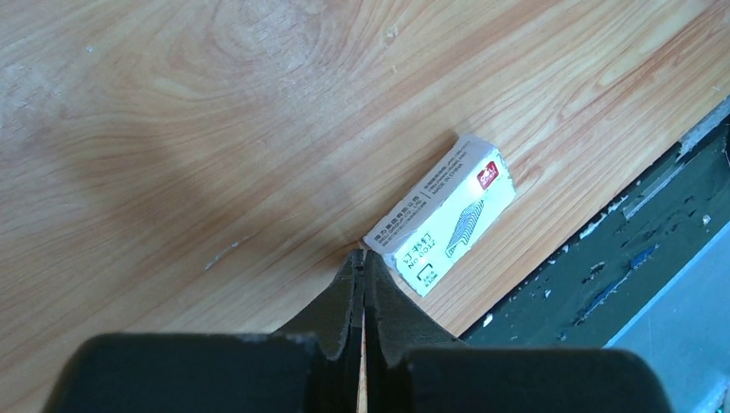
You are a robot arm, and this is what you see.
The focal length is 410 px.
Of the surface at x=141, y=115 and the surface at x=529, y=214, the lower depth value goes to the surface at x=141, y=115.
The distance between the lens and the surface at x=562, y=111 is seven inches.
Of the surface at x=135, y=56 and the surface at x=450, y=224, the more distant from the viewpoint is the surface at x=450, y=224.
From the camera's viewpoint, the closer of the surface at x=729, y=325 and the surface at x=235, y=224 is the surface at x=235, y=224.
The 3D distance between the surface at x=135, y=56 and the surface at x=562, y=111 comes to six inches.
